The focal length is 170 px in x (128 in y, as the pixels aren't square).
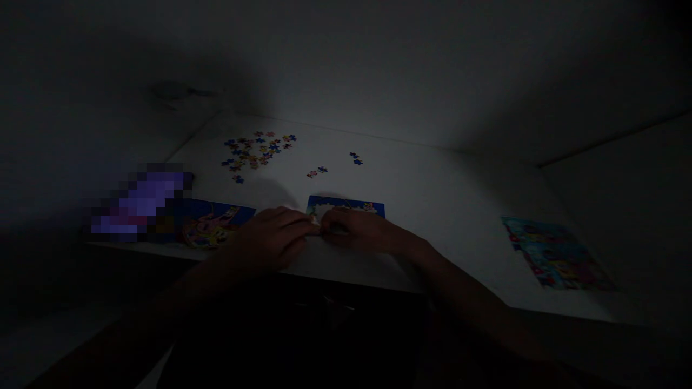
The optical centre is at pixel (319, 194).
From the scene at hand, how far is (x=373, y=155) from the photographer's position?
40.6cm

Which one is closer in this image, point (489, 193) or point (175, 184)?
point (175, 184)

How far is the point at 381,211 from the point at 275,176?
233 mm

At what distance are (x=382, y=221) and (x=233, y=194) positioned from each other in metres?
0.265

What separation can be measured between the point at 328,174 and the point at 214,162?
0.791ft

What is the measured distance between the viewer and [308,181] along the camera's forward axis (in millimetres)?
351

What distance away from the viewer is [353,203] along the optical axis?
33.5cm

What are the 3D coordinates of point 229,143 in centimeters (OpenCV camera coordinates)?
(-20.6, -15.3, 38.5)

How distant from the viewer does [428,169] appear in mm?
395

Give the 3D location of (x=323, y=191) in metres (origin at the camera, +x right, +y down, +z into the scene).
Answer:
(0.008, -0.007, 0.343)

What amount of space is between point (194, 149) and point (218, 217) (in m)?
0.222

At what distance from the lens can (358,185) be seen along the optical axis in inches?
14.30

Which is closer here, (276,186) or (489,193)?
(276,186)

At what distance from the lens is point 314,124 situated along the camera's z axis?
0.420 meters

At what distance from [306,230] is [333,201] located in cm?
13.7

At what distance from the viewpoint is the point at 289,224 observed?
20.0cm

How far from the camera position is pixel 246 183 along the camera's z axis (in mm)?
331

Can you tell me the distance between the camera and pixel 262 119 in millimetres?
419

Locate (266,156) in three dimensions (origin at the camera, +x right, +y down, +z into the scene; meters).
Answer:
(-0.119, -0.112, 0.376)

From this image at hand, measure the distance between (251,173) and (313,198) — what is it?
0.472 ft
